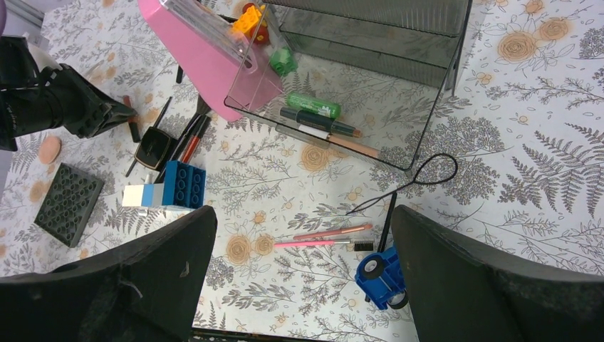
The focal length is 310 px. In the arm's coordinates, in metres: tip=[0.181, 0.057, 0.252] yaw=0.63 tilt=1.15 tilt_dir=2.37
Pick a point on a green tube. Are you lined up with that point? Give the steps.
Green tube: at (298, 101)
Going straight down, the gripper lands at: (378, 235)
Error right in the image: about -0.077 m
Error up in the image: about 0.160 m
Image right, in the arm's axes = (cos(yaw), sin(yaw)) = (cos(0.63), sin(0.63)) = (0.808, 0.589)
Image up, in the arm's axes = (-sin(yaw), cos(yaw)) = (-0.589, 0.808)
Move = error right * image right + error up * image up = -0.077 * (0.808, 0.589) + 0.160 * (-0.589, 0.808) = (-0.156, 0.084) m
Goal = tip + move = (0.181, 0.057) + (-0.156, 0.084) = (0.025, 0.141) m
Distance to move = sqrt((-0.156)^2 + 0.084^2) = 0.177 m
Lined up (within 0.02 m)? 0.177 >= 0.02, so no
